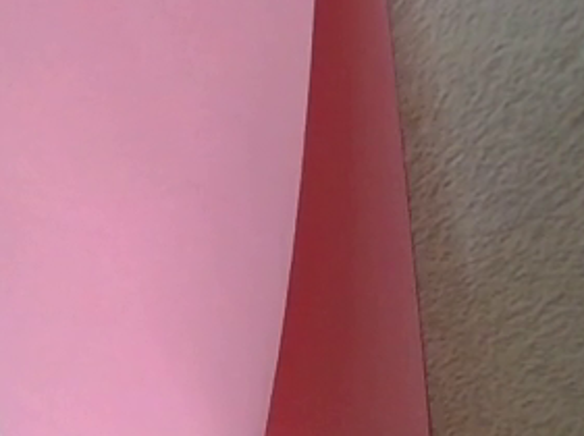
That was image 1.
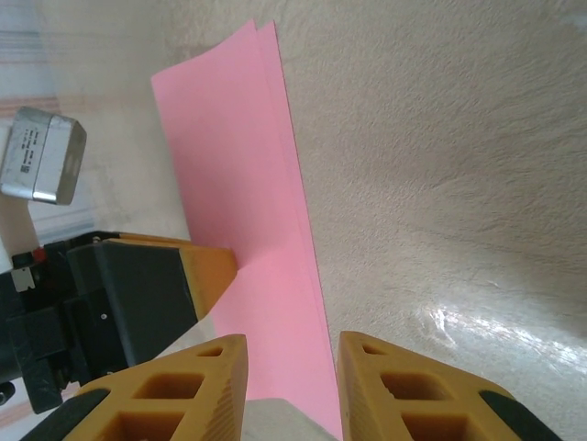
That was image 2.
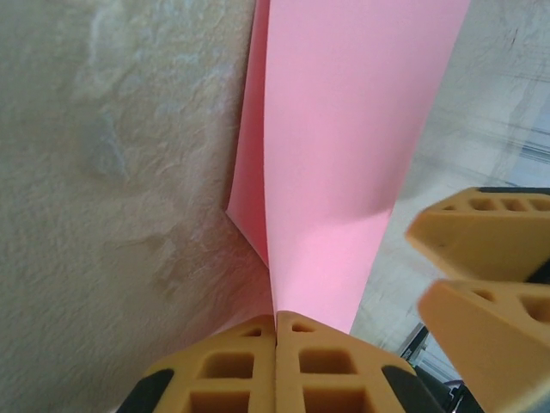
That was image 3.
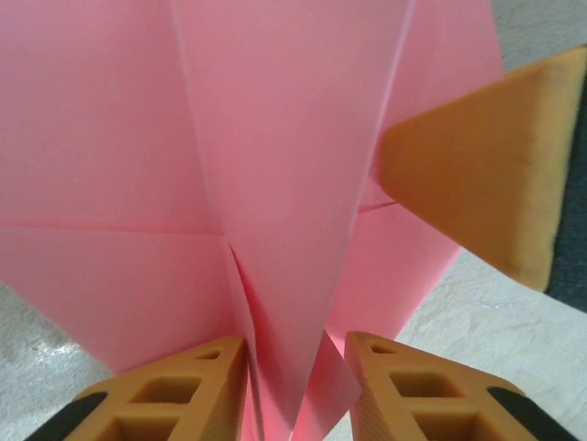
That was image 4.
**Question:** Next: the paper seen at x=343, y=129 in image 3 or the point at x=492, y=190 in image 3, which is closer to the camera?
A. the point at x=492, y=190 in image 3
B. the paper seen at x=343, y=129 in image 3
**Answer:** B

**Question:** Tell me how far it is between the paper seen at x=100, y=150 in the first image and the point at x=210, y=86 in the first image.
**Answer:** 2.4 cm

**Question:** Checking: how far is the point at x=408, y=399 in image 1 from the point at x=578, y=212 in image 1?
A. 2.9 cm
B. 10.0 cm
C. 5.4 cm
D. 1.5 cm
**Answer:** A

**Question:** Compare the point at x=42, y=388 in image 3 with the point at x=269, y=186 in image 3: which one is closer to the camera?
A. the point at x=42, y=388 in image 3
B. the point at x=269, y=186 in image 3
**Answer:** A

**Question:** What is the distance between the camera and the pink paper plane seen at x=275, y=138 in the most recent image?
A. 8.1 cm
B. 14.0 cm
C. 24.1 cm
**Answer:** A

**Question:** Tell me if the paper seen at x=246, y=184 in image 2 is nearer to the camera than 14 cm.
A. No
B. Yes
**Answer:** A

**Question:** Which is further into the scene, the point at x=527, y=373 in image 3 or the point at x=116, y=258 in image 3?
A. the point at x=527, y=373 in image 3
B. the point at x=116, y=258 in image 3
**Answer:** A

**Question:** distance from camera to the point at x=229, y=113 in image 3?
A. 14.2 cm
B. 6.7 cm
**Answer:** B

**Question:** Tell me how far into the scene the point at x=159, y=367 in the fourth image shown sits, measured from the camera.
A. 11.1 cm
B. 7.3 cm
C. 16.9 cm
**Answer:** B

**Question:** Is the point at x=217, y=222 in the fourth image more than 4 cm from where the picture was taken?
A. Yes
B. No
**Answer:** A

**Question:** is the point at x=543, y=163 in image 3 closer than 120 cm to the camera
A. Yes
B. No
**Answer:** A

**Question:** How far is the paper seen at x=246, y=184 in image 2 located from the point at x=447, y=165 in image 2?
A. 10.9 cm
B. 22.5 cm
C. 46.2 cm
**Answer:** A

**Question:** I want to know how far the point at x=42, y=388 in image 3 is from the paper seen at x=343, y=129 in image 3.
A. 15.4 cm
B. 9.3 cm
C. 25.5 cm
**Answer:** B

